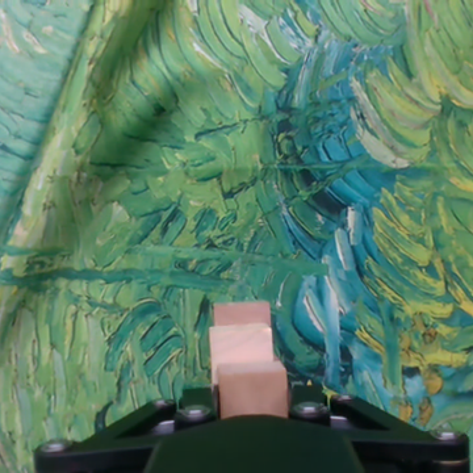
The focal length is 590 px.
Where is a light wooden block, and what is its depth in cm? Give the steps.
Location: (234, 313)
Endpoints: (213, 313), (270, 313)
Size in pixels = 270 - 213 = 57 px
True size: about 3.0 cm
Distance = focal length * true size / size in pixels = 590 * 3.0 / 57 = 31.1 cm
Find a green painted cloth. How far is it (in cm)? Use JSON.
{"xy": [351, 159], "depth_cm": 35.6}
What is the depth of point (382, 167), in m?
0.357
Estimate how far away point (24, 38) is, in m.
0.342
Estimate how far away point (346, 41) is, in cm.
36.0
